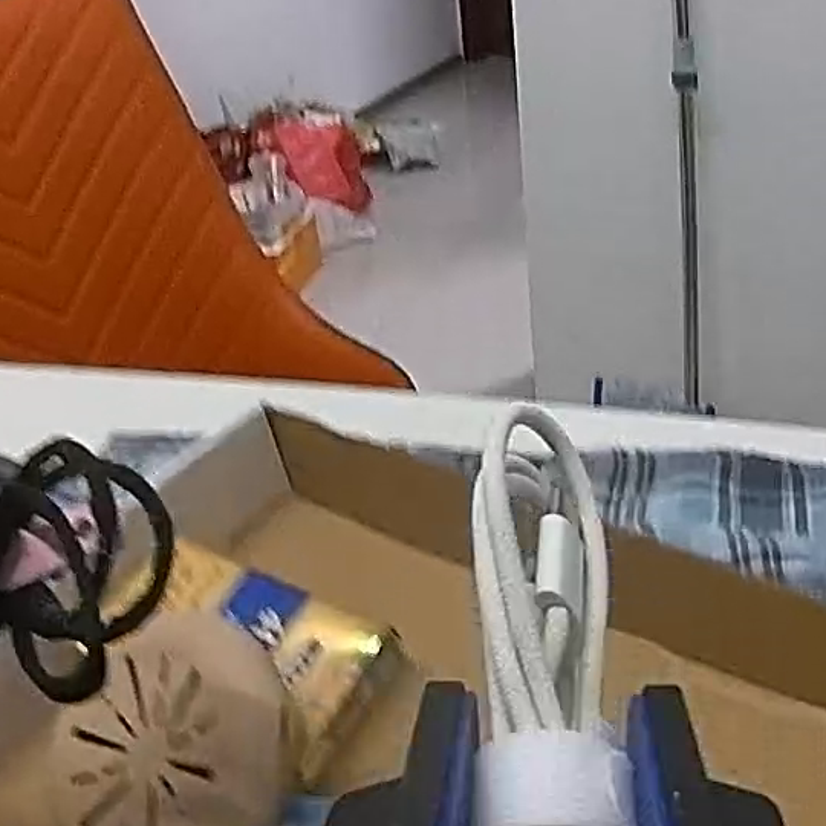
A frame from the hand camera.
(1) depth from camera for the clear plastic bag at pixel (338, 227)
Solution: The camera is 2.405 m from the clear plastic bag at pixel (338, 227).
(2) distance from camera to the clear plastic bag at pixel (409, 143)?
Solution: Roughly 2.950 m.
